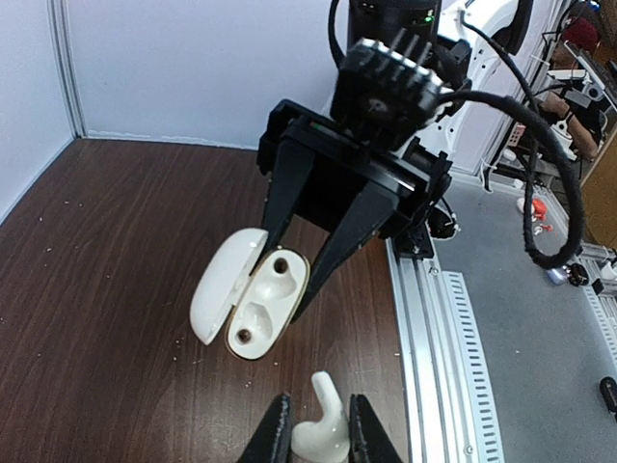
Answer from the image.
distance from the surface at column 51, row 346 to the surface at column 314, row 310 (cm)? I'd say 35 cm.
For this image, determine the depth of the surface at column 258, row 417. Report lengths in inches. Looks like 12 in.
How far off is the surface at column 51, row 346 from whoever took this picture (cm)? 30 cm, roughly.
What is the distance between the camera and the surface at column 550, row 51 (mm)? The camera is 463 mm from the surface at column 550, row 51.
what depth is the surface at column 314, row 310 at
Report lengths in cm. 42 cm or so.
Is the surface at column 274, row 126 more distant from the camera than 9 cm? Yes.
